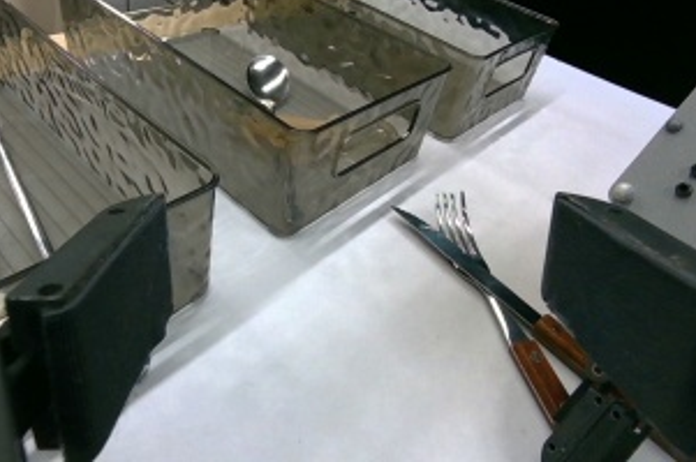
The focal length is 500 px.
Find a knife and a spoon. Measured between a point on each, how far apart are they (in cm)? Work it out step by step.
Knife: at (551, 336), depth ≈ 26.1 cm
Spoon: at (267, 70), depth ≈ 39.8 cm
Offset across the image ≈ 23.5 cm
Depth offset = 39.8 − 26.1 = 13.7 cm
Distance = √(offset across the image² + depth offset²) = √(23.5² + 13.7²) = 27.2 cm
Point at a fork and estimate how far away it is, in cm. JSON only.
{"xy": [532, 363], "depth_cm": 24.5}
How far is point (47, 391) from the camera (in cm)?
6.4
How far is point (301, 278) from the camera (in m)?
0.28
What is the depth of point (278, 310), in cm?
25.7
